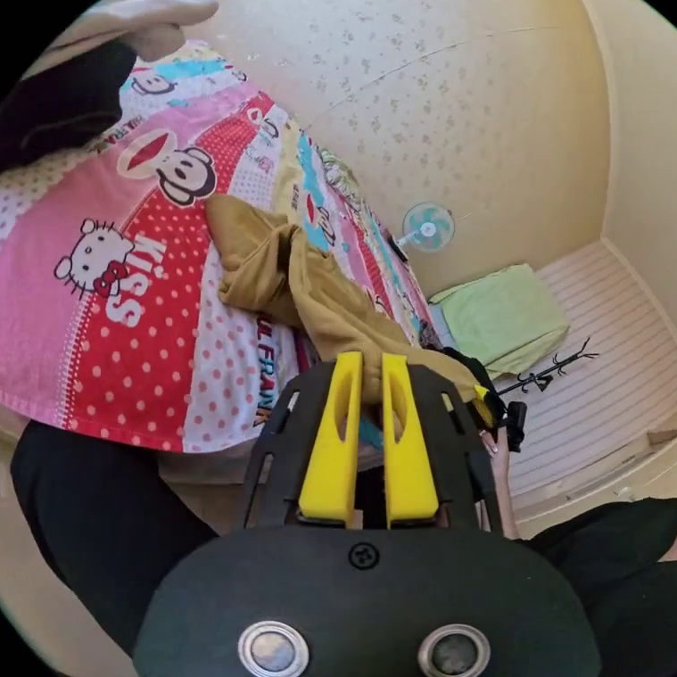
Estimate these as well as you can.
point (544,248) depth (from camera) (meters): 1.86
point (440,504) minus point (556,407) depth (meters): -1.61
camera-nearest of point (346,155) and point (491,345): point (346,155)
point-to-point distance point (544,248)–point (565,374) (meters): 1.26
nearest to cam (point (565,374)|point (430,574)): point (430,574)
